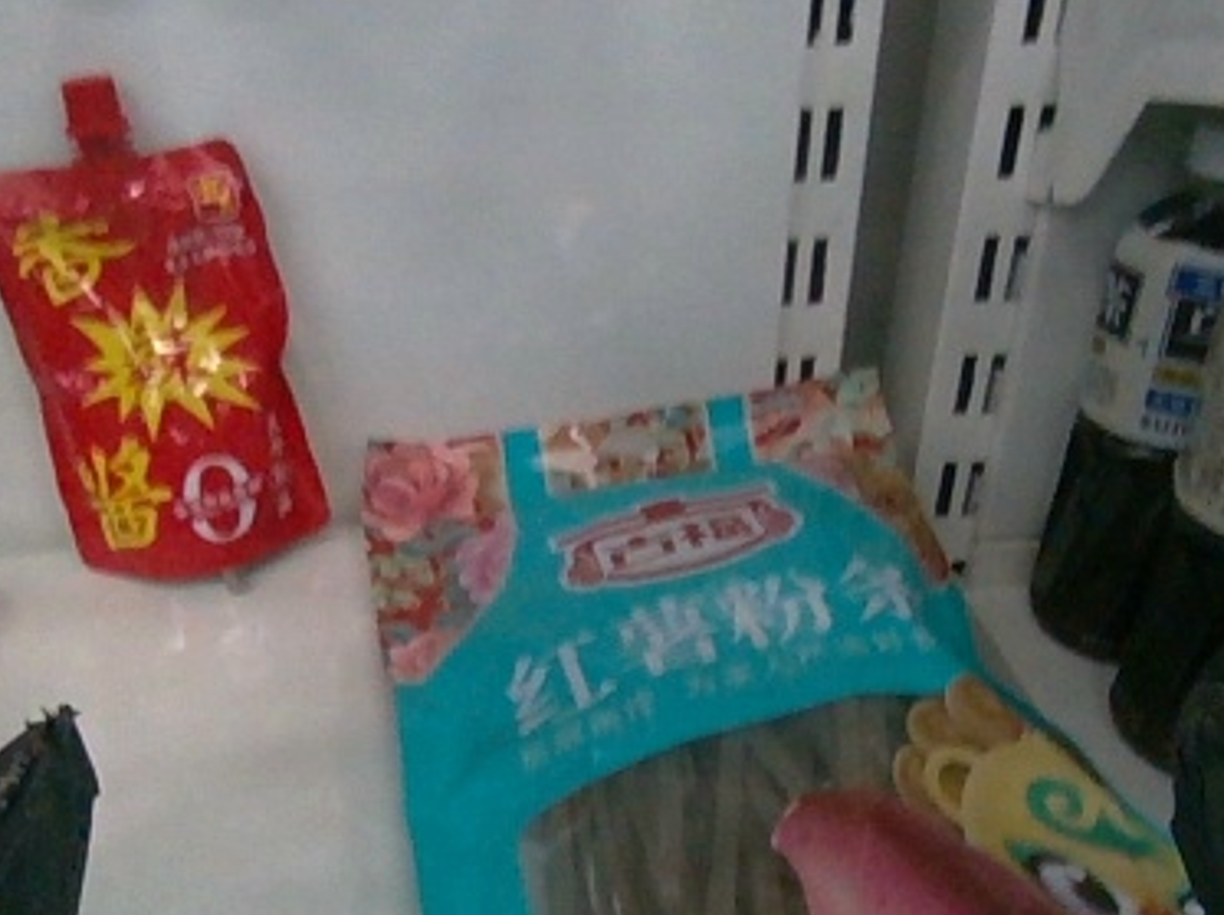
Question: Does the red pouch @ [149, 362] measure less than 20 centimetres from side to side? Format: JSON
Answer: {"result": true}

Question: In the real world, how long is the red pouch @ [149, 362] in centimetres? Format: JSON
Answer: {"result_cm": 17.3}

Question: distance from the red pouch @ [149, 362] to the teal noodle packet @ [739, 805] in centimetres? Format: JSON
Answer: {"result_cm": 25.2}

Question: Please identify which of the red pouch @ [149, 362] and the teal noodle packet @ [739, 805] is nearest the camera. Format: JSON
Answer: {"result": "teal noodle packet"}

